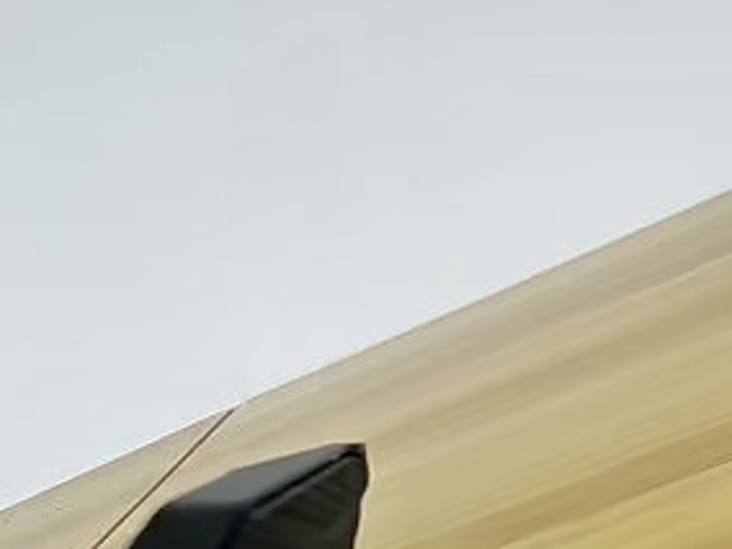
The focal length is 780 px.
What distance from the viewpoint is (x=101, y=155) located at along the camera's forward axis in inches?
26.26

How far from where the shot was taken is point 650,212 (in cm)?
59.4

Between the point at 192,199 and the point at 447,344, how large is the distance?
23.0 cm

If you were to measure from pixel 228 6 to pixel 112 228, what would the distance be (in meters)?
0.19

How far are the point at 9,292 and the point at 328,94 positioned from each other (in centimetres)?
30.8

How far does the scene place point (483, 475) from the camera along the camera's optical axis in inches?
13.52

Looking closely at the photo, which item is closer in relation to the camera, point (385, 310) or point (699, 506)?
point (699, 506)

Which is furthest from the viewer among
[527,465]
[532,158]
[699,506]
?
[532,158]

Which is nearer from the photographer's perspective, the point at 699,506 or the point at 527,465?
the point at 699,506

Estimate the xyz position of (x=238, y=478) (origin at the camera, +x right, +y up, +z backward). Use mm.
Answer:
(-13, -21, -83)

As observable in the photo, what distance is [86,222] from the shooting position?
683 mm

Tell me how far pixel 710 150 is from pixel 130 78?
0.43 m

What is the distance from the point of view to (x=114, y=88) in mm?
652

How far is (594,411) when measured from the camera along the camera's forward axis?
350mm

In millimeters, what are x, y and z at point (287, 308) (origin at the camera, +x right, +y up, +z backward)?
(-62, -29, -669)

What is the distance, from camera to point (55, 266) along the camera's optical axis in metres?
0.70

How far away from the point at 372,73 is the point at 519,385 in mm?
283

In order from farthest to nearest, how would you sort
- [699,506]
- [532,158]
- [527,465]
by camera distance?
[532,158] → [527,465] → [699,506]

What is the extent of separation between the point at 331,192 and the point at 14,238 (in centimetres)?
25.3

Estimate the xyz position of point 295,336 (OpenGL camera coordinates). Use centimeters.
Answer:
(-5.7, -5.3, -67.4)

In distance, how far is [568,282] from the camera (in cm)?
56.6

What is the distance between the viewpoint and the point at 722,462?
10.05 inches
